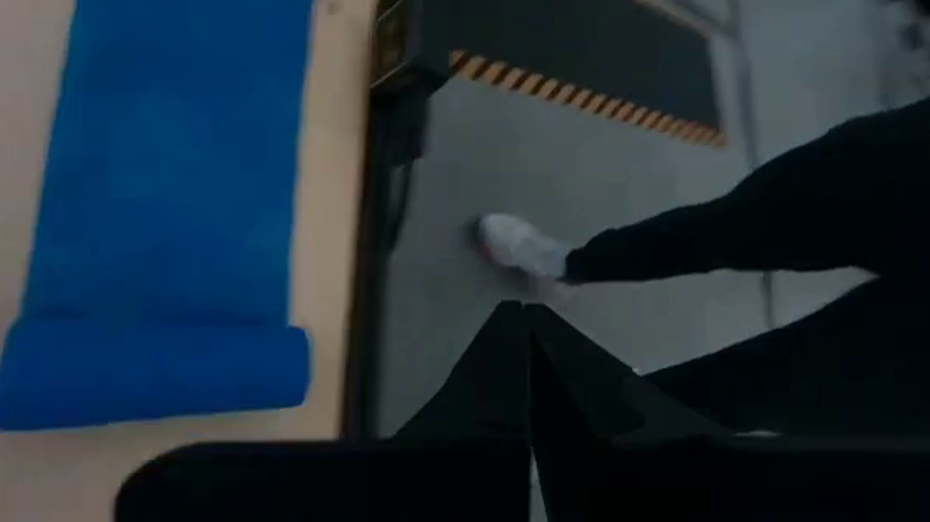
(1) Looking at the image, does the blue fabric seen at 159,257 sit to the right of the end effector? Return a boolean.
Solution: False
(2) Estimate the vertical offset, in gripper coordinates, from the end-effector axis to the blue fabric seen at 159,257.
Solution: 1.2 inches down.
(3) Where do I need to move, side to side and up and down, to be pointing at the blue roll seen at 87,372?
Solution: 5.7 inches left and 2.0 inches down.
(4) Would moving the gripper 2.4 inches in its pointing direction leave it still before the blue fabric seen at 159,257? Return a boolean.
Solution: True
